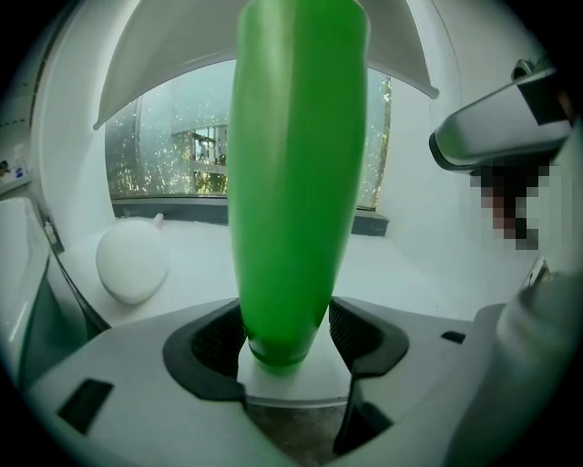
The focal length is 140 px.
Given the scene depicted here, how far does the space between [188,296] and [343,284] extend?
0.21 m

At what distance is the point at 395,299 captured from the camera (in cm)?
16.0

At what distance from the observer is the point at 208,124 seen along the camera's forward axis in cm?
42.9

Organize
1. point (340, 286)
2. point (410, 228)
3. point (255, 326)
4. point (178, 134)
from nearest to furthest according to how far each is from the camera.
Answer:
point (255, 326)
point (340, 286)
point (410, 228)
point (178, 134)

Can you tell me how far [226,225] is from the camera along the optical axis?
1.021 feet

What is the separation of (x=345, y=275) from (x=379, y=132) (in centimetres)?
41.4

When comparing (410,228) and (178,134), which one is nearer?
(410,228)

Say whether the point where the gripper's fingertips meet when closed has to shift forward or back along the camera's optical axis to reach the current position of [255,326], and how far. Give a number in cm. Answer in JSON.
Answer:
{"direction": "back", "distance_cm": 4.1}

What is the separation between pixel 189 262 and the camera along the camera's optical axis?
19.2 centimetres

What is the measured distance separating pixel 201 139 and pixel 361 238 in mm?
691

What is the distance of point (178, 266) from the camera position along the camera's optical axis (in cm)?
18.0

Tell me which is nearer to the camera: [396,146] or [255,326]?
[255,326]

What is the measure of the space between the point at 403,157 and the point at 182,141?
0.81 m

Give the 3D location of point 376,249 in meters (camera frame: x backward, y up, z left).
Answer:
(-0.268, -0.036, -0.182)

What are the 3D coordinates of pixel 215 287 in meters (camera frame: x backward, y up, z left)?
(-0.159, -0.072, 0.100)

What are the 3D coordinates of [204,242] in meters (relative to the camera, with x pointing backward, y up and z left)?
(-0.245, -0.019, 0.173)

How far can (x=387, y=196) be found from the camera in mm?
318

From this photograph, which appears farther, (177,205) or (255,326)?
(177,205)

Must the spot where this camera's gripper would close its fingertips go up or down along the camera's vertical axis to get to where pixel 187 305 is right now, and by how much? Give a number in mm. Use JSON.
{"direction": "down", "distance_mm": 33}

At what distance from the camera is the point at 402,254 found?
25.5cm

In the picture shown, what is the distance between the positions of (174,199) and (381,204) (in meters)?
0.62

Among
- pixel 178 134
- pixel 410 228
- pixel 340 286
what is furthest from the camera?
pixel 178 134

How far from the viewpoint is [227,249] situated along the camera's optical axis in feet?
0.77

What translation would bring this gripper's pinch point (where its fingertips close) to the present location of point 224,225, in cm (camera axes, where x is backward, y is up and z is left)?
(-20.1, 7.0, 17.0)

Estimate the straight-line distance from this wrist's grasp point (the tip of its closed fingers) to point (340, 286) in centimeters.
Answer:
9.8

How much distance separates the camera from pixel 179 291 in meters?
0.14

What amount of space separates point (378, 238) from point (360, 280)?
167 millimetres
